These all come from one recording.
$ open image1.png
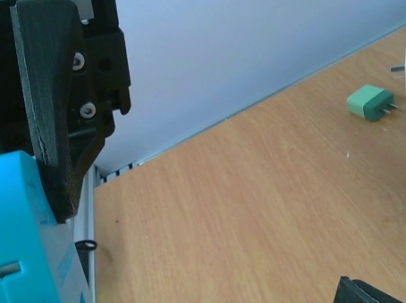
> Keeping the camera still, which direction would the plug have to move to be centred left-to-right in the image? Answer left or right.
Left
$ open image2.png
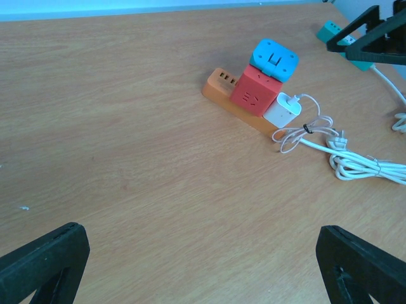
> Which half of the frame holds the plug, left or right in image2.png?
Right
